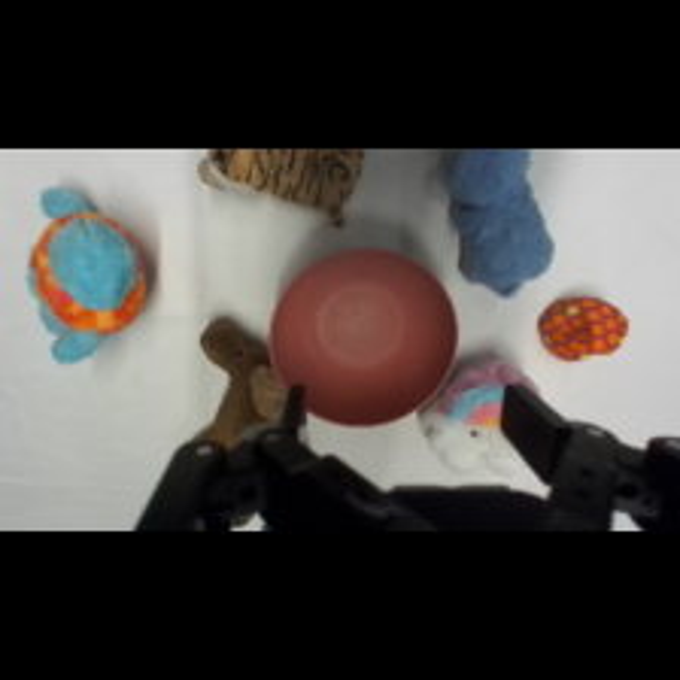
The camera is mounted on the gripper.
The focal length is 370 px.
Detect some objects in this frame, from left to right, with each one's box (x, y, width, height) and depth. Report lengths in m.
- blue orange turtle plush: [30, 188, 116, 176], 0.315 m
- brown plush toy: [197, 319, 88, 130], 0.366 m
- tiger striped plush toy: [200, 149, 164, 79], 0.299 m
- pink bowl: [270, 249, 188, 176], 0.398 m
- rainbow plush toy: [419, 361, 118, 116], 0.380 m
- blue plush toy: [446, 149, 110, 149], 0.323 m
- orange patterned plush ball: [540, 298, 88, 63], 0.349 m

